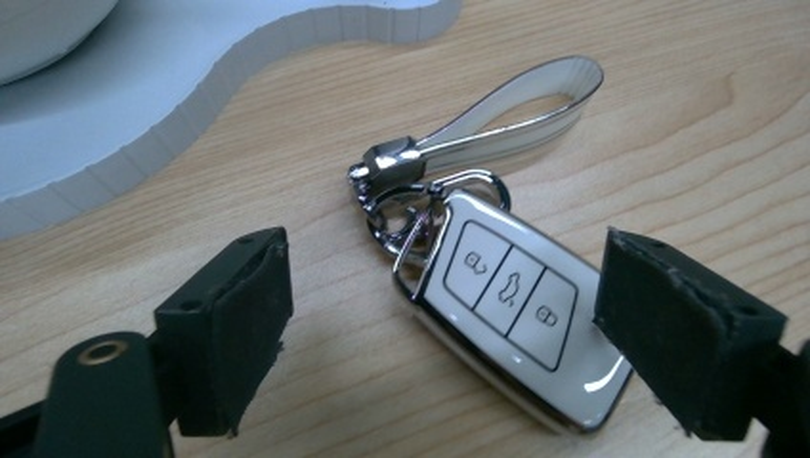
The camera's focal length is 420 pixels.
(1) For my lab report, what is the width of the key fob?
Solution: 37mm wide.
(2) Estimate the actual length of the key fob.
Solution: That's around 53mm.
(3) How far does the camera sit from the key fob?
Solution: Somewhere near 104mm.
